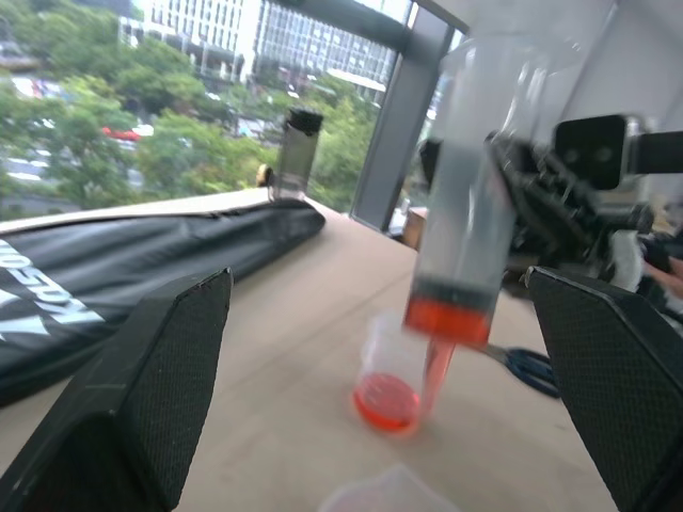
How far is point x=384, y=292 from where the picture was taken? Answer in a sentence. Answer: Point x=384, y=292 sits 59.4 cm from the camera.
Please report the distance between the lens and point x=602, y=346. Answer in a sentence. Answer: Along the camera's viewing axis, point x=602, y=346 is 7.3 cm out.
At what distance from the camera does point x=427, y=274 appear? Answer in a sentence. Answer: The camera is separated from point x=427, y=274 by 19.1 cm.
